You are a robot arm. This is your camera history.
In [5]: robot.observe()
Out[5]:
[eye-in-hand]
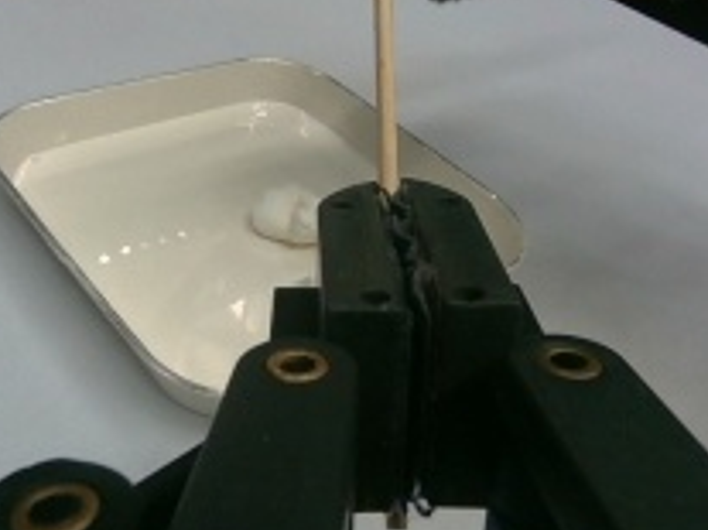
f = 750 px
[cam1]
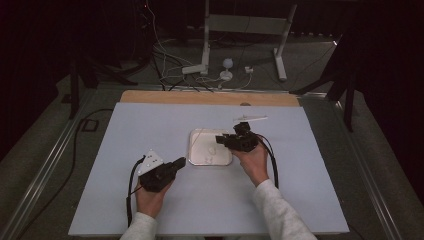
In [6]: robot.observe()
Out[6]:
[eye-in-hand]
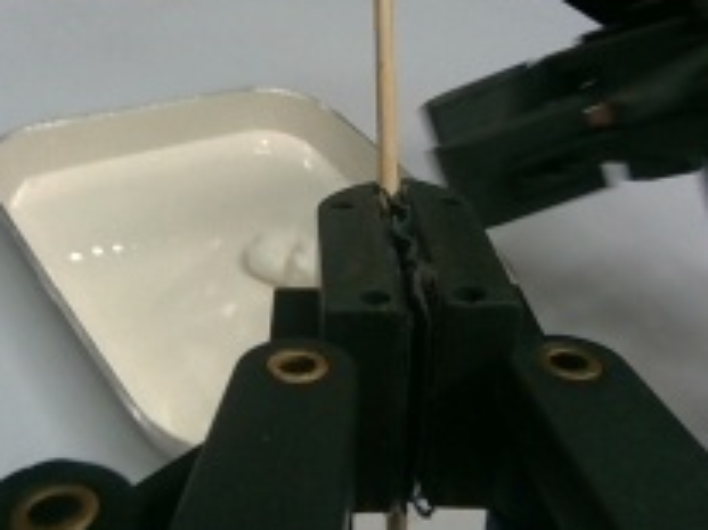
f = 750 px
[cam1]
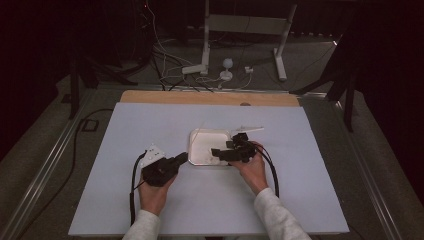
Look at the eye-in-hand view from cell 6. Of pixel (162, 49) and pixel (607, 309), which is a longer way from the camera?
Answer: pixel (162, 49)
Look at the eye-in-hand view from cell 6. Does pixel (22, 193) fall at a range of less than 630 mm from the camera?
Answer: yes
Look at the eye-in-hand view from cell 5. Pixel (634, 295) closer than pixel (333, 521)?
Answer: no
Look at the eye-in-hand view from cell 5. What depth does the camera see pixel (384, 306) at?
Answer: approximately 78 mm
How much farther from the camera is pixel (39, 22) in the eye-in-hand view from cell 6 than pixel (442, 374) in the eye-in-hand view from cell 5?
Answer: 266 mm
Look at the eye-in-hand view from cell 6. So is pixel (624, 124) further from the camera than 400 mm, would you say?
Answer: no
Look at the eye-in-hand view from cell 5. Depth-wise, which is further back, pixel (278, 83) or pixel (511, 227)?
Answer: pixel (278, 83)
